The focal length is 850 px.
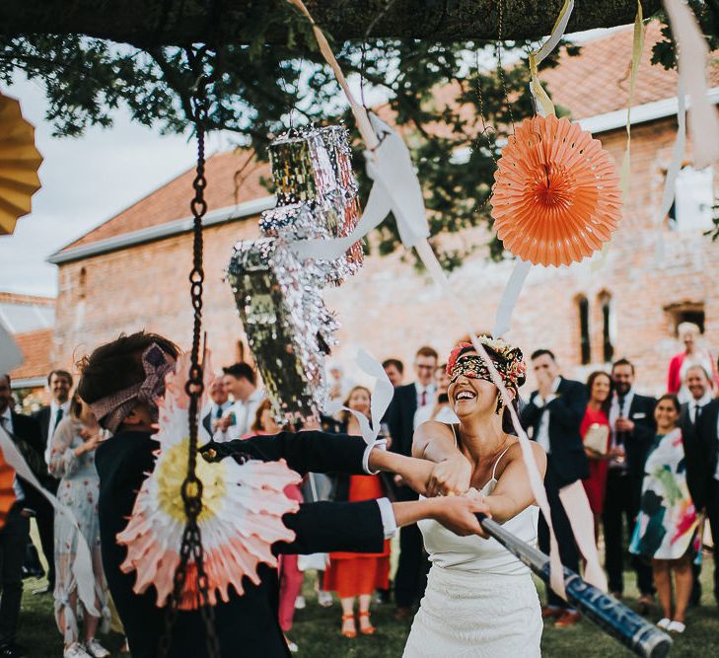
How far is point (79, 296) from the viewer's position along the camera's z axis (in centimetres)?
2539

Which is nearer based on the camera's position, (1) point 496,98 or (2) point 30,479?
(2) point 30,479

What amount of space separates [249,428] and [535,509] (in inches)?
141

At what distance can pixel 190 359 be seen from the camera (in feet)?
6.31

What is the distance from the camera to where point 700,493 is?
595cm

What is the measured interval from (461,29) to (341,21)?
1.25 ft

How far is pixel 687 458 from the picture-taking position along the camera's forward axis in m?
6.07

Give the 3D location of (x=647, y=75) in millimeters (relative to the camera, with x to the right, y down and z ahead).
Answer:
(4990, -4392, 14797)

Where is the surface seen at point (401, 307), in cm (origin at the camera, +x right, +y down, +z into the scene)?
(86, -44, 1730)

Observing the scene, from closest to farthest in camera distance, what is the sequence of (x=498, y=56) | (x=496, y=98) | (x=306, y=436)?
(x=306, y=436)
(x=498, y=56)
(x=496, y=98)

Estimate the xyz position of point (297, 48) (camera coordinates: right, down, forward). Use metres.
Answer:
(-0.22, -0.99, 3.02)

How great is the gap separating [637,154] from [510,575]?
12.6 m

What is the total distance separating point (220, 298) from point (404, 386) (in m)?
14.6

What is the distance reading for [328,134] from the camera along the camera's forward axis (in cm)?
251

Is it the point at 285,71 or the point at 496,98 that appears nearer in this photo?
the point at 285,71

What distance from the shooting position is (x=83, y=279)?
2539cm

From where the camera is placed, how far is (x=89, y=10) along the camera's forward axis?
6.84ft

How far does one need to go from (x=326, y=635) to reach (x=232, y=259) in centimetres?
430

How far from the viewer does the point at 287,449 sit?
88.7 inches

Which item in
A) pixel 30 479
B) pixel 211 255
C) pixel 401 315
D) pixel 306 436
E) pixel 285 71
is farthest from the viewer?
pixel 211 255

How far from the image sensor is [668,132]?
46.0ft

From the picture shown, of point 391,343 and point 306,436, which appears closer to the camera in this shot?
point 306,436

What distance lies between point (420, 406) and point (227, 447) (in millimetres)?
4765
